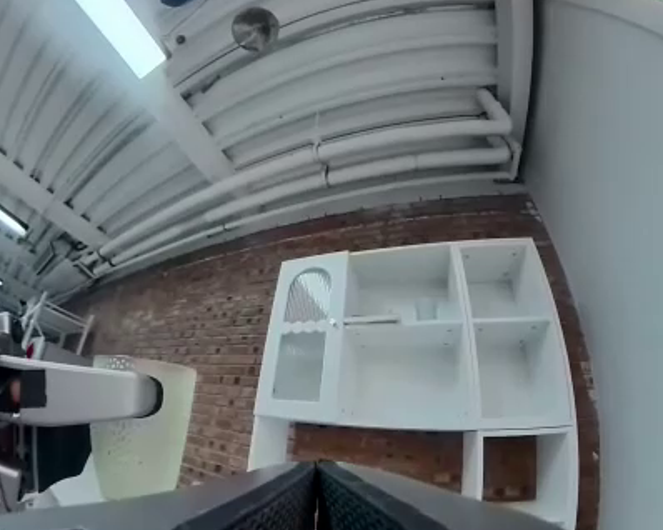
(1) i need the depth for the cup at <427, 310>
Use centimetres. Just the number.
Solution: 85.1
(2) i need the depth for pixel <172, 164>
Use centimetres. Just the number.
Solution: 179.5
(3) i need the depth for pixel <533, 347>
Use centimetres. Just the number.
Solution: 71.3
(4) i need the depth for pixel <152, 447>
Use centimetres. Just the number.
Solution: 11.4
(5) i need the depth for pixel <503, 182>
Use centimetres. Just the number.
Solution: 141.9
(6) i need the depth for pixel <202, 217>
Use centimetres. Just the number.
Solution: 176.2
